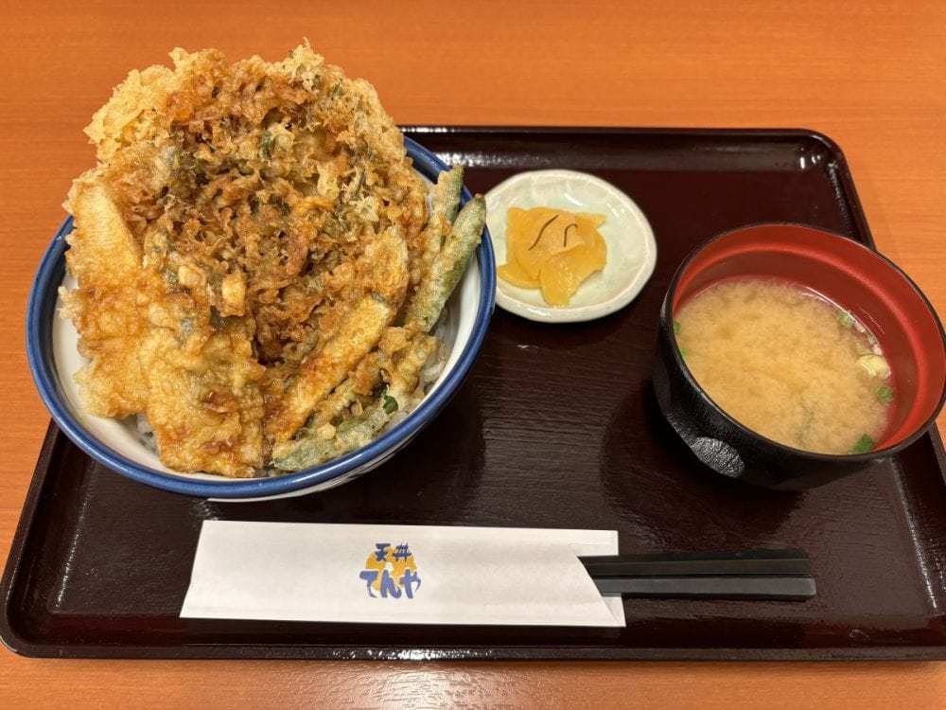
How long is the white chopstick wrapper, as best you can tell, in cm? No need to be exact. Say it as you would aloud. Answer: Fourteen centimetres
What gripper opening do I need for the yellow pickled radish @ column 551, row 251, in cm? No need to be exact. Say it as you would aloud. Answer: Four centimetres
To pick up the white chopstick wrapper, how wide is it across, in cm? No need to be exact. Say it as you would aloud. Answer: Three centimetres
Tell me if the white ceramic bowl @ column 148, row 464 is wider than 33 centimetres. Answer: No
